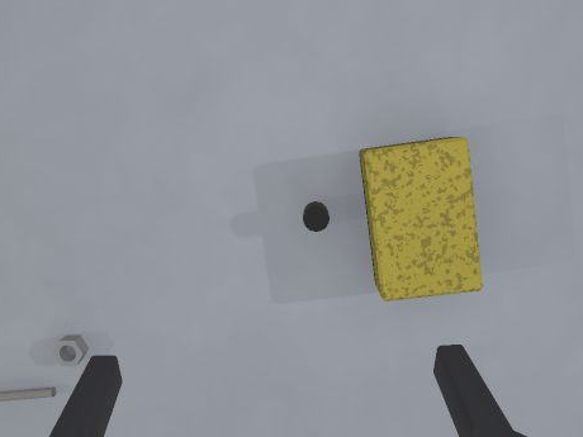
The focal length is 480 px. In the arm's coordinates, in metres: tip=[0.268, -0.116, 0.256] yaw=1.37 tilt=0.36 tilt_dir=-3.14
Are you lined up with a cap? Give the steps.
Cap: at (316, 217)
Going straight down, the gripper lands at: (296, 226)
Offset right in the picture ≈ 0.013 m
Offset up in the picture ≈ 0.010 m
Picture right, in the arm's axes = (cos(yaw), sin(yaw)) = (cos(1.37), sin(1.37)) = (0.199, 0.980)
Picture up, in the arm's axes = (-sin(yaw), cos(yaw)) = (-0.980, 0.199)
Move = offset right · picture right + offset up · picture up = 0.013 · (0.199, 0.980) + 0.010 · (-0.980, 0.199) = (-0.007, 0.015) m
New position = tip + move = (0.268, -0.116) + (-0.007, 0.015) = (0.261, -0.101) m
Length of the move = √((-0.007)² + 0.015²) = 0.017 m
Lined up (within 0.02 m)? 0.017 < 0.02, so yes
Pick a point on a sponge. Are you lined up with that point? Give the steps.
Sponge: at (421, 218)
Going straight down, the gripper lands at: (296, 226)
Offset right in the picture ≈ 0.076 m
Offset up in the picture ≈ 0.010 m
Picture right, in the arm's axes = (cos(yaw), sin(yaw)) = (cos(1.37), sin(1.37)) = (0.199, 0.980)
Picture up, in the arm's axes = (-sin(yaw), cos(yaw)) = (-0.980, 0.199)
Move = offset right · picture right + offset up · picture up = 0.076 · (0.199, 0.980) + 0.010 · (-0.980, 0.199) = (0.005, 0.076) m
New position = tip + move = (0.268, -0.116) + (0.005, 0.076) = (0.273, -0.040) m
Length of the move = √(0.005² + 0.076²) = 0.076 m
Lined up (within 0.02 m)? 0.076 ≥ 0.02, so no
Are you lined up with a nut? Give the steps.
Nut: at (65, 355)
Going straight down, the gripper lands at: (296, 226)
Offset right in the picture ≈ -0.170 m
Offset up in the picture ≈ -0.092 m
Picture right, in the arm's axes = (cos(yaw), sin(yaw)) = (cos(1.37), sin(1.37)) = (0.199, 0.980)
Picture up, in the arm's axes = (-sin(yaw), cos(yaw)) = (-0.980, 0.199)
Move = offset right · picture right + offset up · picture up = -0.170 · (0.199, 0.980) + (-0.092) · (-0.980, 0.199) = (0.056, -0.185) m
New position = tip + move = (0.268, -0.116) + (0.056, -0.185) = (0.324, -0.301) m
Length of the move = √(0.056² + (-0.185)²) = 0.193 m
Lined up (within 0.02 m)? 0.193 ≥ 0.02, so no
